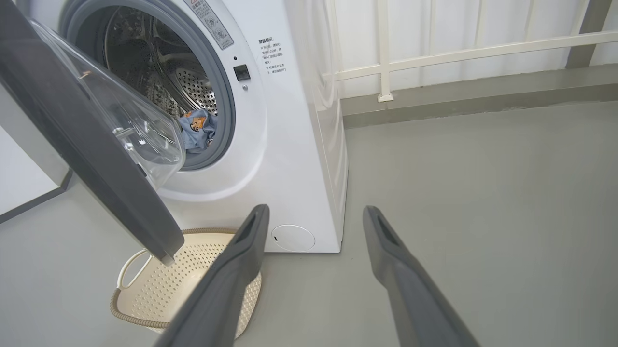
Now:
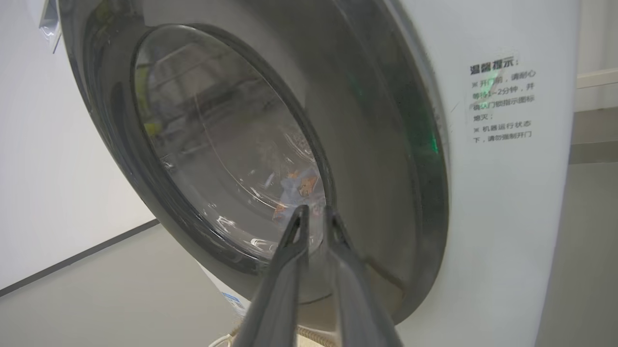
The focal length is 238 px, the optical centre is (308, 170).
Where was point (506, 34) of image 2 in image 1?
[272, 28]
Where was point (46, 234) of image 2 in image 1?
out of view
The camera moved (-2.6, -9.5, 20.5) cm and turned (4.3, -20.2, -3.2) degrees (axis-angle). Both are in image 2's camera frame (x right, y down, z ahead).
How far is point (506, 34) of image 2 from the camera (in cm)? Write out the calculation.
Match in image 1: (272, 28)
Lens distortion: too large to triangulate
Depth by eye ≈ 11.6 cm
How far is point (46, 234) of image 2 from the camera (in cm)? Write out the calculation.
Match in image 1: out of view, so can't triangulate
Depth by eye ≈ 104.0 cm
